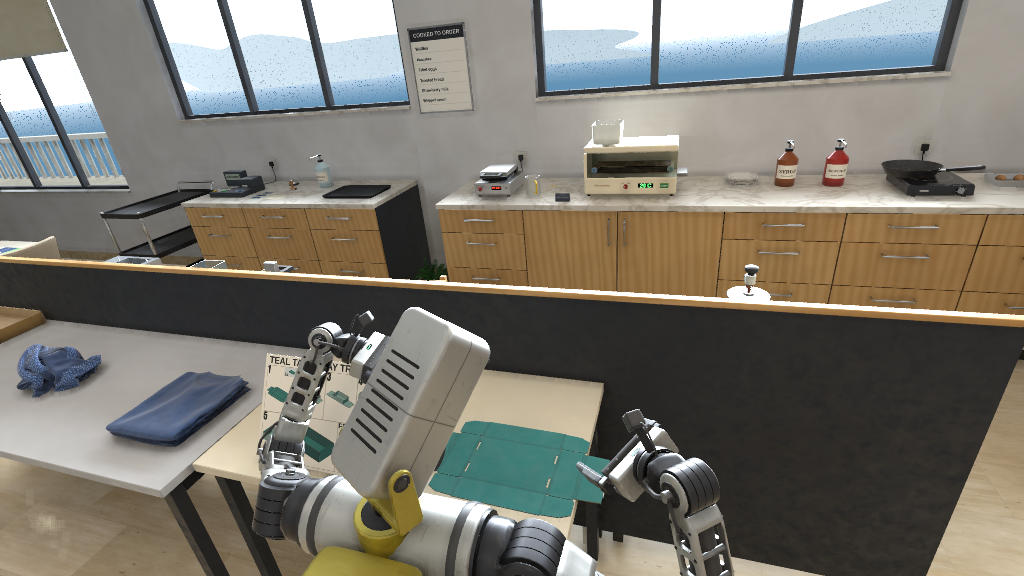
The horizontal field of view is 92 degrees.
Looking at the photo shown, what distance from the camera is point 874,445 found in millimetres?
1416

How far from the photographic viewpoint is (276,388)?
1.41 meters

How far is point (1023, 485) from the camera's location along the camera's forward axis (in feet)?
6.69

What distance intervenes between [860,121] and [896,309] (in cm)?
234.0

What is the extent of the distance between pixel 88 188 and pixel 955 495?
732.0 cm

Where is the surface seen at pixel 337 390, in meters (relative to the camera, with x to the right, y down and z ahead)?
(-0.476, 0.280, 1.353)

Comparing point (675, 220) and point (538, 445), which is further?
point (675, 220)

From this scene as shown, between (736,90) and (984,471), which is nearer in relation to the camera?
(984,471)

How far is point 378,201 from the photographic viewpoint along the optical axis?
11.649ft

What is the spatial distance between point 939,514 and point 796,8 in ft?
9.05

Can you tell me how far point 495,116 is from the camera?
3653mm

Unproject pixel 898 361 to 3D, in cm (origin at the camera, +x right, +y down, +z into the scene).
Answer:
(100.8, 19.2, 129.3)

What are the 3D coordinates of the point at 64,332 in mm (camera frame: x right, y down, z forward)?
(-2062, 205, 2283)

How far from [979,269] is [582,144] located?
234.4 centimetres

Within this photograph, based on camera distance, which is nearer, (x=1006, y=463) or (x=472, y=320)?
(x=472, y=320)

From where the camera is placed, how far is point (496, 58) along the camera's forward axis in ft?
11.39

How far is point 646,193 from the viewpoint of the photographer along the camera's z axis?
3071 millimetres

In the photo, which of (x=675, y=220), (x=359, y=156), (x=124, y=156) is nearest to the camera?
(x=675, y=220)

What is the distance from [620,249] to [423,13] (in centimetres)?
216.8

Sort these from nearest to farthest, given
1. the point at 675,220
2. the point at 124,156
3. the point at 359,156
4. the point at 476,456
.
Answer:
the point at 476,456 → the point at 675,220 → the point at 359,156 → the point at 124,156

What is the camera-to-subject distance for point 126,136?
4827mm

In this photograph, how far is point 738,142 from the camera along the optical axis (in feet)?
10.65

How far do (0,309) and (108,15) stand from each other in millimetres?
3181
